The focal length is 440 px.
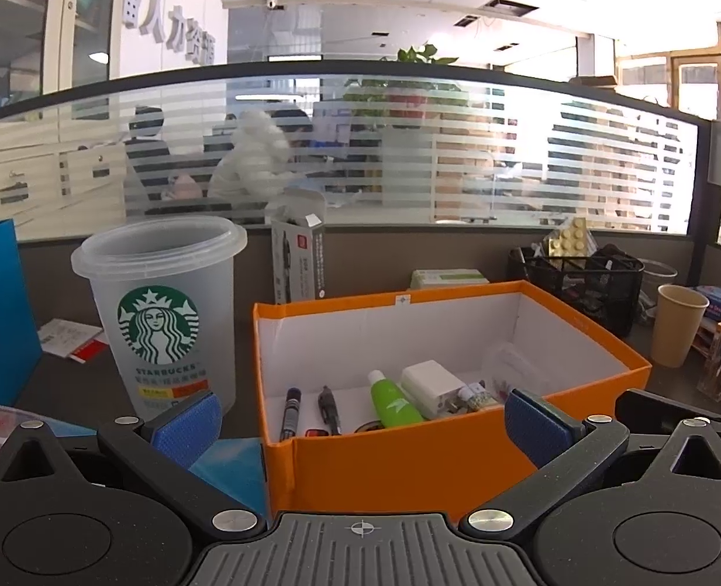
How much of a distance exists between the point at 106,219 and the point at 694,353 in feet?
2.836

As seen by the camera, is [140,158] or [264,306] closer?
[264,306]

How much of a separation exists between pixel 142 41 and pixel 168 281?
2659 millimetres

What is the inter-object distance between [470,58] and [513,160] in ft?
17.399

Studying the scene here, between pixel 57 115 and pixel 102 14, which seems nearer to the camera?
pixel 57 115

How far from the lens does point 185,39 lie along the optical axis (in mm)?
2896

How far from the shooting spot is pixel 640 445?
3.08 inches

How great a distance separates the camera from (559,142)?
556mm

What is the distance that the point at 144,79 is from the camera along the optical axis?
0.478 m

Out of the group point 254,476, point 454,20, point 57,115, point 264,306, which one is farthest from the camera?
point 454,20

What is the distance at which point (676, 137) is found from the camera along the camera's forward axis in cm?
56.2

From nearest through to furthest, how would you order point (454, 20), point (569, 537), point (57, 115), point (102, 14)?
point (569, 537)
point (57, 115)
point (102, 14)
point (454, 20)

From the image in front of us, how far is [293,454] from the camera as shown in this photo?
0.222 meters

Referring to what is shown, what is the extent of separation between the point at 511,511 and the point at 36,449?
9.9cm

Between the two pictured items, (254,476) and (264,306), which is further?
(264,306)

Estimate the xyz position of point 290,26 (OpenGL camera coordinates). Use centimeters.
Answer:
(-82.7, 310.3, -437.3)

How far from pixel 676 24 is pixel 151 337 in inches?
216.82

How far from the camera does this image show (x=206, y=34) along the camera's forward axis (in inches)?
135.25

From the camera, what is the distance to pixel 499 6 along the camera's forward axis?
4.110m

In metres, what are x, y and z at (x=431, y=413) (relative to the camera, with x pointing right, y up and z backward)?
(0.062, -0.105, -0.370)

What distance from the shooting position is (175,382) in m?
0.349

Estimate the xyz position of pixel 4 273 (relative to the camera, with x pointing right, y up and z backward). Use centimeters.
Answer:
(-42.0, 2.1, -38.8)

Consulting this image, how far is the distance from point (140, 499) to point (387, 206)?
0.538 m
